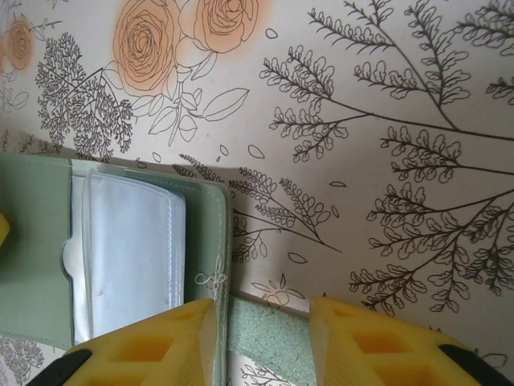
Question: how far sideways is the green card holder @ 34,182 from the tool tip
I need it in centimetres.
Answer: left: 12.3 centimetres

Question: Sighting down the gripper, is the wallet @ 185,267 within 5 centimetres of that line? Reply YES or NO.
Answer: YES

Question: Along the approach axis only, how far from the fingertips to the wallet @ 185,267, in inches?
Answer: roughly 1.1 inches

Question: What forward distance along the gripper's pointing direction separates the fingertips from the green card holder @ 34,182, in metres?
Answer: roughly 0.087 metres

